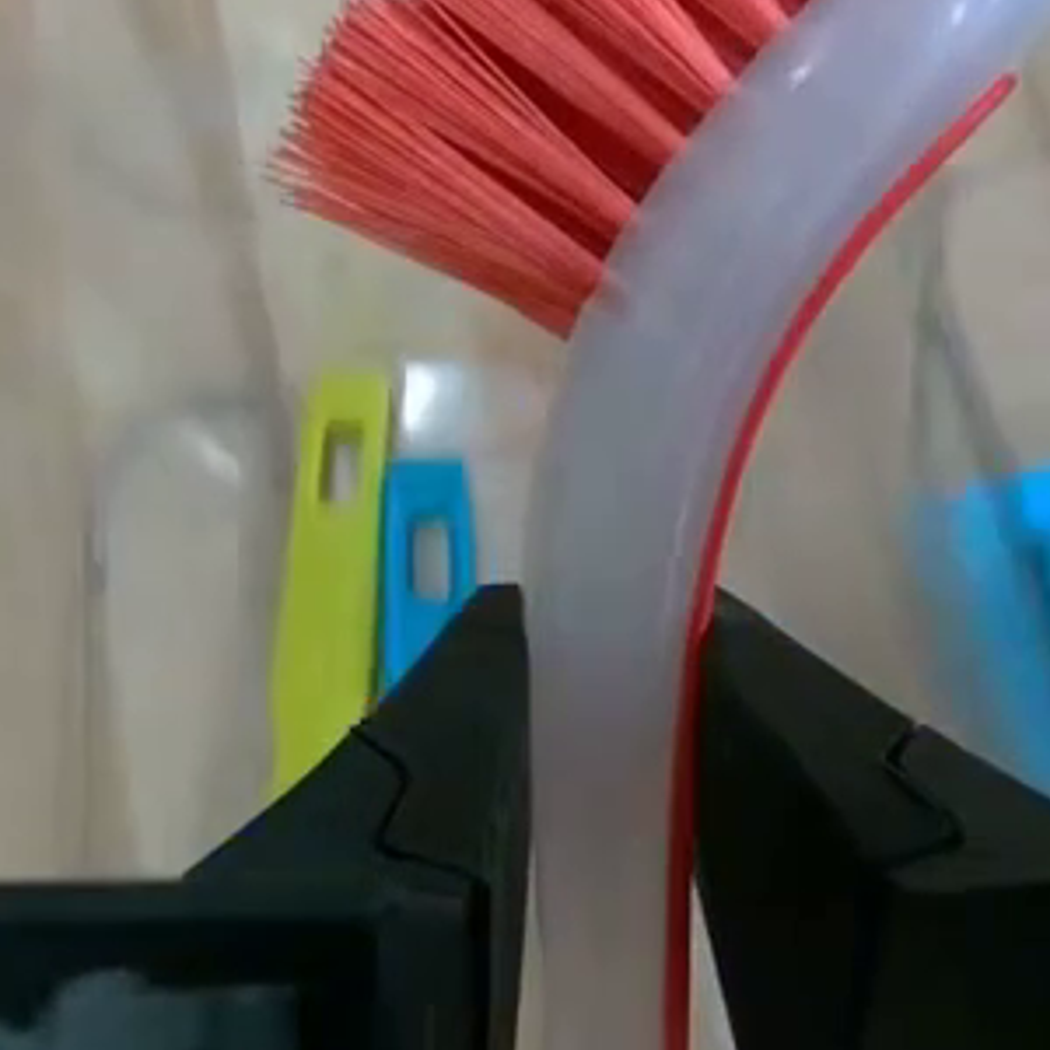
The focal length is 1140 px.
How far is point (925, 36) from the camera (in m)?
0.086
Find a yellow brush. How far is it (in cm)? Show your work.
Position in the image: (327, 603)
Endpoints: (286, 581), (376, 587)
Apparent span = sqrt((376 - 286)^2 + (587 - 581)^2) = 90 px
True span: about 2.0 cm
Distance = focal length * true span / apparent span = 1140 * 2.0 / 90 = 25.3 cm
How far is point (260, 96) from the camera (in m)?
0.278
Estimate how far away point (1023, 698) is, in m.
0.234
